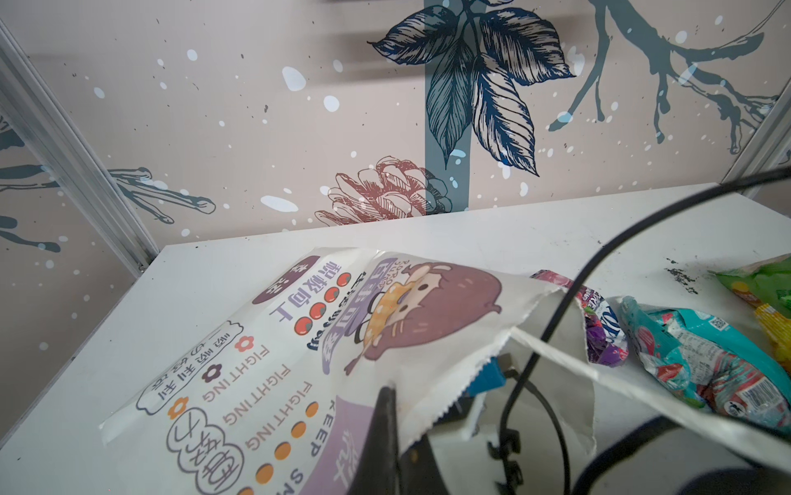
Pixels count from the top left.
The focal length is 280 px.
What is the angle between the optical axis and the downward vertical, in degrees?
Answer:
51
